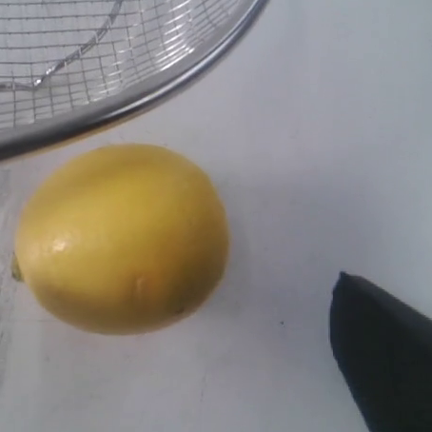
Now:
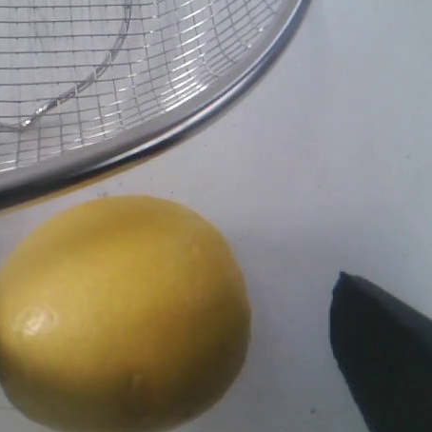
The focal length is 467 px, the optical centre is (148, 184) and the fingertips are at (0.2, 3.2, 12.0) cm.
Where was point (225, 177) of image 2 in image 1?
[212, 128]
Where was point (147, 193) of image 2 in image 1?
[146, 141]
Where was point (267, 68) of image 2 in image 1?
[244, 33]
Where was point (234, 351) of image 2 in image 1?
[216, 264]
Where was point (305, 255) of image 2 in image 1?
[286, 194]
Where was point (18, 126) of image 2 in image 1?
[31, 85]
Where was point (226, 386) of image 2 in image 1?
[211, 289]
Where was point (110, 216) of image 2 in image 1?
[116, 160]
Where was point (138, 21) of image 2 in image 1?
out of view
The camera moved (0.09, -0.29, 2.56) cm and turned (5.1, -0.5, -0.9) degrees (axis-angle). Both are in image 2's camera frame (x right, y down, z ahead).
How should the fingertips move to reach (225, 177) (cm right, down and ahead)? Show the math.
Match in image 1: (212, 128)
Lens distortion: small
With the camera's turn undone = (212, 128) rotated by (-5.1, 0.5, 0.9) degrees = (216, 171)
Parallax in x = 216 - 225 = -9 px, too small to triangulate
Depth ≈ 17.3 cm
Right of the camera = (x - centre x) · depth / focal length = (225 - 148) · 17.3 / 467 = 2.9 cm
Down from the camera = (y - centre y) · depth / focal length = (177 - 184) · 17.3 / 467 = -0.3 cm
Offset = (right, down, depth) - fingertips = (2.9, -0.3, 17.3) - (0.2, 3.2, 12.0) = (2.7, -3.5, 5.3) cm
Between the fingers? no
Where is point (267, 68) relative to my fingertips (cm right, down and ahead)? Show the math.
Match in image 1: (244, 33)
Lens distortion: small
With the camera's turn undone = (244, 33) rotated by (-5.1, 0.5, 0.9) degrees = (248, 79)
Parallax in x = 248 - 267 = -19 px
Pixels from centre = 248 - 148 = 100 px
Depth = (focal length · move right - pixels from centre · move ahead) / parallax = (467 · 0.09 - 100 · 2.56) / (-19) = (42.03 - 256) / (-19) = -213.97 / (-19) = 11.3 cm
Right of the camera = (x - centre x) · depth / focal length = (267 - 148) · 11.3 / 467 = 2.9 cm
Down from the camera = (y - centre y) · depth / focal length = (68 - 184) · 11.3 / 467 = -2.8 cm
Offset = (right, down, depth) - fingertips = (2.9, -2.8, 11.3) - (0.2, 3.2, 12.0) = (2.7, -6.0, -0.7) cm
Between the fingers? no
